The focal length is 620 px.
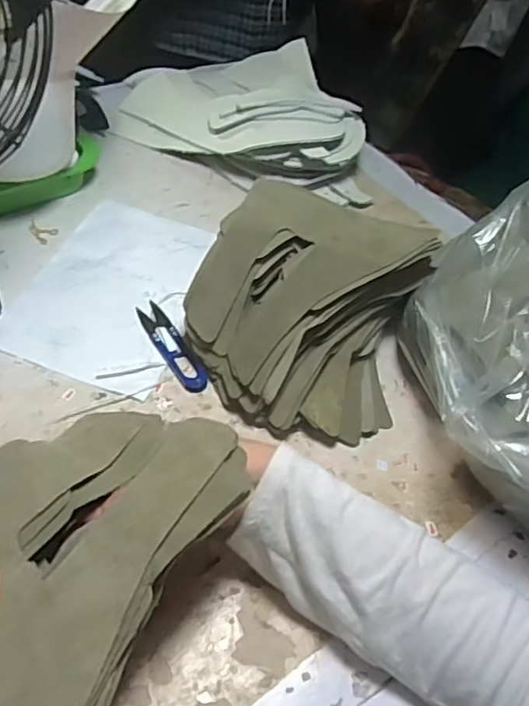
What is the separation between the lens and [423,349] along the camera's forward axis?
0.46 m

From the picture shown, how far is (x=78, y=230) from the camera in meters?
0.60

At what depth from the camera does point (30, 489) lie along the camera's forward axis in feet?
1.06

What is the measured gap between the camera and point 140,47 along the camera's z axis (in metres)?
1.28

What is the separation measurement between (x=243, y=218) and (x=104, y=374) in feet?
0.54

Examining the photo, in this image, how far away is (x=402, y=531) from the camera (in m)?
0.37

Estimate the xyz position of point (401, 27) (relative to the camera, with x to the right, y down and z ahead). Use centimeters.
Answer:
(26.4, -62.7, 119.2)

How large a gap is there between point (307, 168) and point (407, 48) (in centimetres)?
73.5

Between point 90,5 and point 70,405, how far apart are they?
1.042 ft

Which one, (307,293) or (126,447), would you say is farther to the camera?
(307,293)

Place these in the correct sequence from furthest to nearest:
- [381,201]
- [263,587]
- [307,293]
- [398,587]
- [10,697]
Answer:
[381,201] → [307,293] → [263,587] → [398,587] → [10,697]

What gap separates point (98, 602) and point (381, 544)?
0.515 feet

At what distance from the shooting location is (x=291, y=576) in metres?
0.37

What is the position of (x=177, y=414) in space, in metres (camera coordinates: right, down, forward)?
(-0.067, 0.047, 0.480)

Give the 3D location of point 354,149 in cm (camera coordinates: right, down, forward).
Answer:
(9.4, -21.1, 64.3)

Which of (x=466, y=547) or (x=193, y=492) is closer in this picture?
(x=193, y=492)

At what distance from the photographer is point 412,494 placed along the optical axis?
1.475ft

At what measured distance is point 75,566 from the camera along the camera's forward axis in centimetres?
30.2

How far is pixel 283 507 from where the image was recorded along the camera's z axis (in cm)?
36.3

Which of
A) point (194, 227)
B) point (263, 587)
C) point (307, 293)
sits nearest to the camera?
point (263, 587)

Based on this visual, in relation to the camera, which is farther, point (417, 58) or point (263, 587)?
point (417, 58)

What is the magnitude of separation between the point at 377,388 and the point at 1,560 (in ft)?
1.00

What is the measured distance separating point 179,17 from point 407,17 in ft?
1.48
